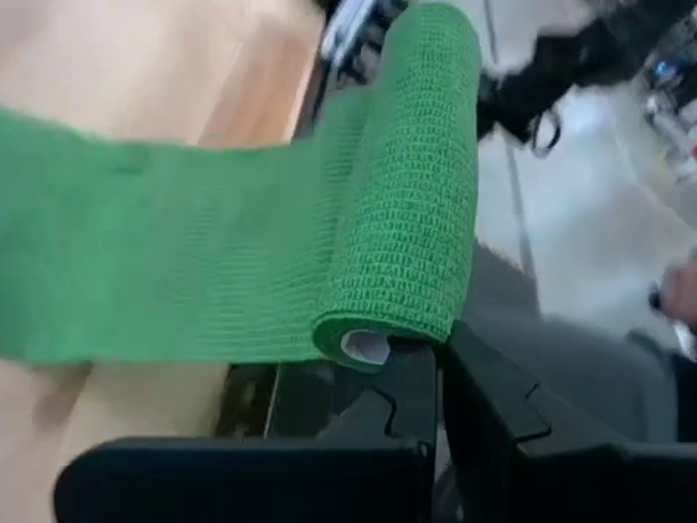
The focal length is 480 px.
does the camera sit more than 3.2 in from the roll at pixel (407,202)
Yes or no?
Yes

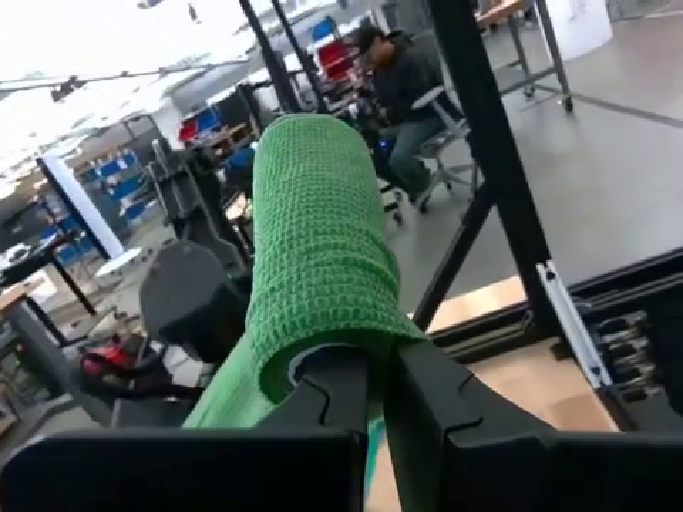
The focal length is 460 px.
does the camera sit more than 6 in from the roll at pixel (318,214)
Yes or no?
No

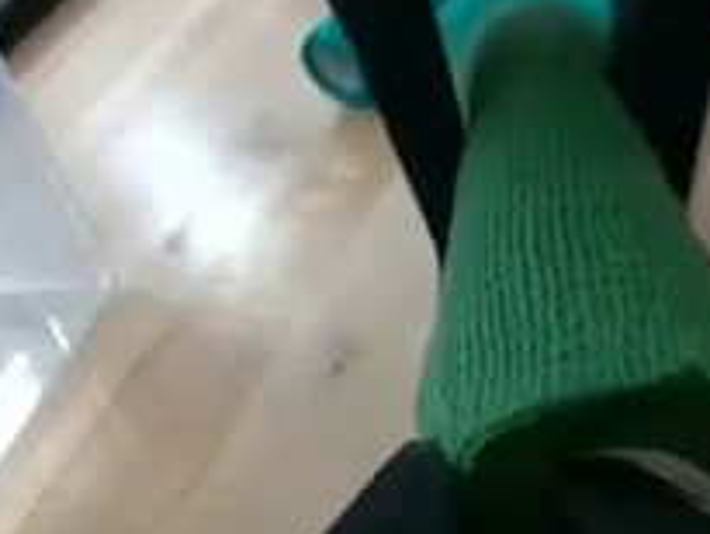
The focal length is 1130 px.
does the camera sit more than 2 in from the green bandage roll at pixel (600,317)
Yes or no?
Yes

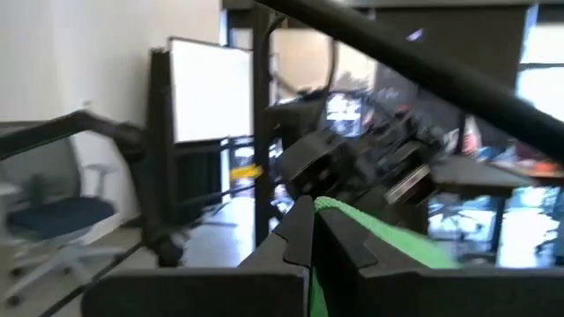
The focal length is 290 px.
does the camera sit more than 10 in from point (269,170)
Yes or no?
Yes

